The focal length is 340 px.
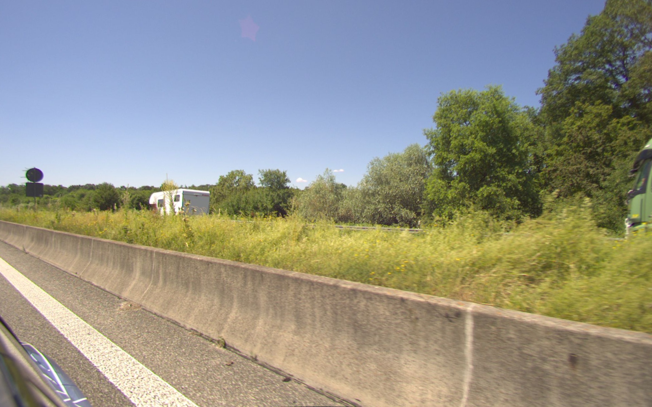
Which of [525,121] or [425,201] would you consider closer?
[525,121]

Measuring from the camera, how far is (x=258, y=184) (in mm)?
55855

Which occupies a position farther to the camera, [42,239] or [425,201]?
[425,201]

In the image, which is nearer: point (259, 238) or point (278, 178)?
point (259, 238)

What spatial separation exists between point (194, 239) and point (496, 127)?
25.4m

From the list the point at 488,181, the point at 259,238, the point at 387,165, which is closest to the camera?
the point at 259,238

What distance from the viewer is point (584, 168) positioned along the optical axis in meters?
28.3

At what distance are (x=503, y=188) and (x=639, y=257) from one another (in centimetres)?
2479

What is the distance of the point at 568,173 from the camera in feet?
88.8

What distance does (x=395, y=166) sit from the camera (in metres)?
36.6

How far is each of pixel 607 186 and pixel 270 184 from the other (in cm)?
4116

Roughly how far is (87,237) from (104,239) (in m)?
0.32

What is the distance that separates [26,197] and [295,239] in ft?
63.5

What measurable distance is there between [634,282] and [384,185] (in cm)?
3455

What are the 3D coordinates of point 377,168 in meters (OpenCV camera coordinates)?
(5.98, -3.45, 35.77)

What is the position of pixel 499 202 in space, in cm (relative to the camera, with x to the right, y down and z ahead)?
(1301, 3, 2464)

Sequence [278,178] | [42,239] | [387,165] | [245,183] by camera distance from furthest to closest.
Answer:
[245,183] > [278,178] > [387,165] > [42,239]

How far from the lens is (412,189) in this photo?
117 ft

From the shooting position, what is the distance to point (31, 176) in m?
18.2

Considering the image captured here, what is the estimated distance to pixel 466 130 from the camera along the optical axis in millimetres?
27174

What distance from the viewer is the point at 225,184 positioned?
260ft

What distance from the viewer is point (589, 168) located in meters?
27.0

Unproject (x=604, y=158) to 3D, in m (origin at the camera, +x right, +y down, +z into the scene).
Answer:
(22.26, -3.34, 26.58)
